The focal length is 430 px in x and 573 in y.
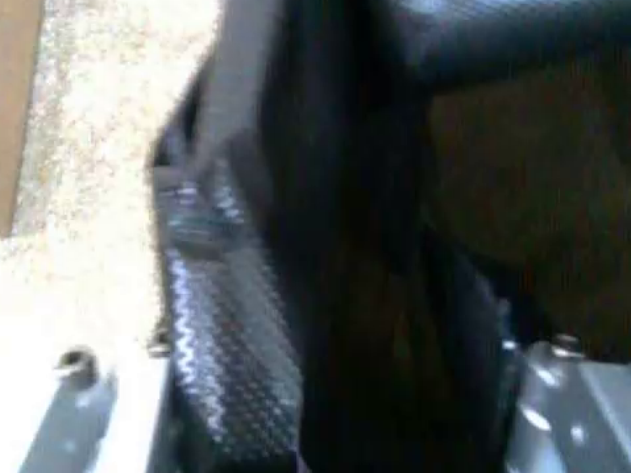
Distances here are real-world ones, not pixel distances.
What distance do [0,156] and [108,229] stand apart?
7.8cm

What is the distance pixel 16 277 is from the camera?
301 mm

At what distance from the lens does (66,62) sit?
1.074ft

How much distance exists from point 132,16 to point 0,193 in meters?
0.140

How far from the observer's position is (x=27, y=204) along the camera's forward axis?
0.309m

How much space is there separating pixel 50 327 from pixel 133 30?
18.2 cm

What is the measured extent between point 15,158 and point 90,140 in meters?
0.051

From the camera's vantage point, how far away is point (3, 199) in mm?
294

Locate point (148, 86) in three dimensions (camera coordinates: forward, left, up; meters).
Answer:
(0.335, 0.132, 0.089)

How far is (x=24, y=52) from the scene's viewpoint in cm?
30.9

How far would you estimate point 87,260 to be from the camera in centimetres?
31.0

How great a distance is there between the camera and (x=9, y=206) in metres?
0.300

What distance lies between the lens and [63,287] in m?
0.305

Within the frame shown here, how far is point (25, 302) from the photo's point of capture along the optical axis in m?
0.299

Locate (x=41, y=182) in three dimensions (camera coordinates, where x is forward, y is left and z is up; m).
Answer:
(0.313, 0.206, 0.030)

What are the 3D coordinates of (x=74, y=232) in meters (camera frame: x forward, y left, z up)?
(0.312, 0.180, 0.002)
